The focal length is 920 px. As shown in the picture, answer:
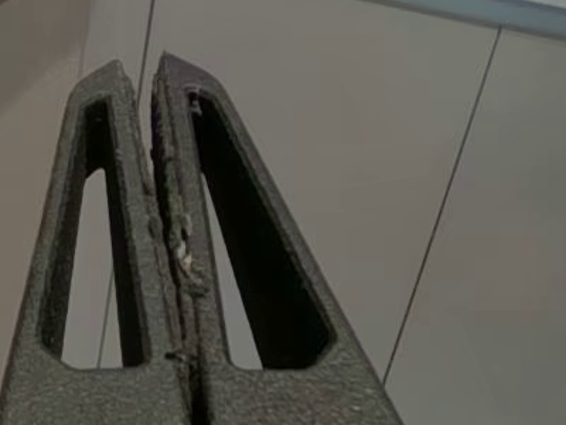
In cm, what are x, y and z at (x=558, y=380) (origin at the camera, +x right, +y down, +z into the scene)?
(26.3, 16.4, 102.8)

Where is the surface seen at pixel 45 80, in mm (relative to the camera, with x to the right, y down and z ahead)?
(-218, -121, 822)

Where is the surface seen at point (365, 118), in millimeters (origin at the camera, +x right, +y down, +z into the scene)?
(73, -91, 917)

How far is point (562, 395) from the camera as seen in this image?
103.5 cm

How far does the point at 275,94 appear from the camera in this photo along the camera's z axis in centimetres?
92.1

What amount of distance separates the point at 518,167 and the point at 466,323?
18.5 centimetres

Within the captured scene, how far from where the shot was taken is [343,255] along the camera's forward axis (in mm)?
995

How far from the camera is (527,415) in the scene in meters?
1.05

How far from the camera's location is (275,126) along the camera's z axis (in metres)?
0.94

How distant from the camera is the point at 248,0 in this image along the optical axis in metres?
0.88

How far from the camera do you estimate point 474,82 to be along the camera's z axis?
881 millimetres

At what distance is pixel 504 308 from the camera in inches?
39.21

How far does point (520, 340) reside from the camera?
1.01 meters
